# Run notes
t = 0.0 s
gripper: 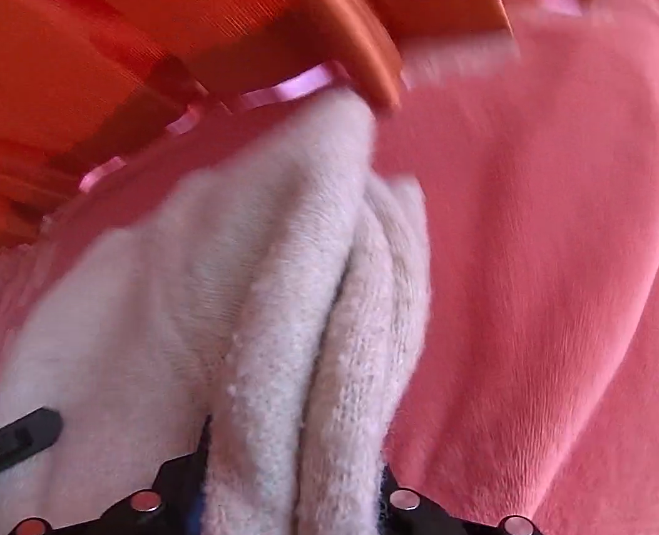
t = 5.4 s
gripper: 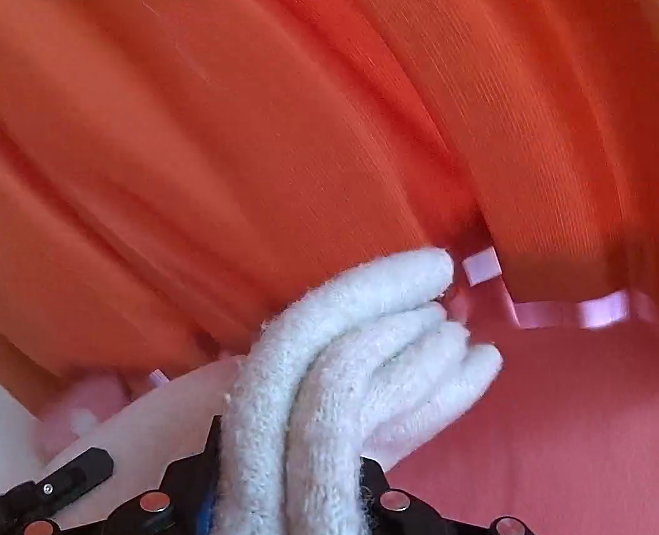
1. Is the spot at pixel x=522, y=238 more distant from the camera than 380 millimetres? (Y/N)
N
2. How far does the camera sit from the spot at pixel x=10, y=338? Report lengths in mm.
I'd say 402 millimetres.
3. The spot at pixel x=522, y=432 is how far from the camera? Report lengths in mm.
Its depth is about 228 millimetres.
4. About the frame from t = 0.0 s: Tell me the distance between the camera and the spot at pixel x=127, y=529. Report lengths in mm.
About 58 millimetres from the camera.
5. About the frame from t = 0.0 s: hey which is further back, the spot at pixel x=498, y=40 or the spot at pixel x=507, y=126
It would be the spot at pixel x=498, y=40.
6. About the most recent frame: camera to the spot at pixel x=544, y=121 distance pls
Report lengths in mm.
Somewhere near 220 millimetres.
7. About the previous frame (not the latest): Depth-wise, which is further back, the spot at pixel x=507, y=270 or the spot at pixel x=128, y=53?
I think the spot at pixel x=128, y=53.
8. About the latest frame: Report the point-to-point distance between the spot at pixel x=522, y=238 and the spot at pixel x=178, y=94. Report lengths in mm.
Straight line: 296 millimetres.
